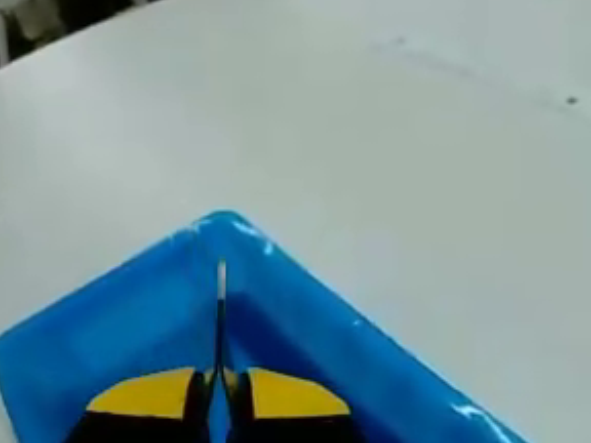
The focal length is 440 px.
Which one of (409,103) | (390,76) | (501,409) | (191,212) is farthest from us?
(390,76)

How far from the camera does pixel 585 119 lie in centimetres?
31.5

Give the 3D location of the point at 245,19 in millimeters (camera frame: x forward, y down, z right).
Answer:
(542, -275, -62)

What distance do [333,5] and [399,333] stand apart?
1.653 ft

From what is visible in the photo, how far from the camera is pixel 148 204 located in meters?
0.279

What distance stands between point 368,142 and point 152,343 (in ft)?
0.676

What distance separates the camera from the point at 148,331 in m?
0.190

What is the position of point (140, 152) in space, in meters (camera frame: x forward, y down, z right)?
(0.326, -0.054, -0.123)

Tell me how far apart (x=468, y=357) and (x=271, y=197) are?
15.6 centimetres

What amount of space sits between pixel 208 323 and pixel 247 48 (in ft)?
1.173

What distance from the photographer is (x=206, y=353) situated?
0.194 metres

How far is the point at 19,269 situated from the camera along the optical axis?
0.782 ft

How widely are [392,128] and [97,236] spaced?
9.01 inches

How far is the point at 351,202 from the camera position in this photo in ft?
0.884

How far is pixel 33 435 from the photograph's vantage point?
11.8 cm

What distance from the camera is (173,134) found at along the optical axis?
342 millimetres

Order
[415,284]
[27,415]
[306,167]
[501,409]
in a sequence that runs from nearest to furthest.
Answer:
[27,415] → [501,409] → [415,284] → [306,167]

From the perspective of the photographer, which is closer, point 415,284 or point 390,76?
point 415,284

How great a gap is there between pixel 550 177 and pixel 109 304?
0.286 meters

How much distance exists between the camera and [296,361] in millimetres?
188

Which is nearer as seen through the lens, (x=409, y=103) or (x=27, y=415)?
(x=27, y=415)

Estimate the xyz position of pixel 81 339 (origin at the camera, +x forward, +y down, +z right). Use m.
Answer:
(0.166, 0.054, -0.090)

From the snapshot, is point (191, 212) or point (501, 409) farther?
point (191, 212)
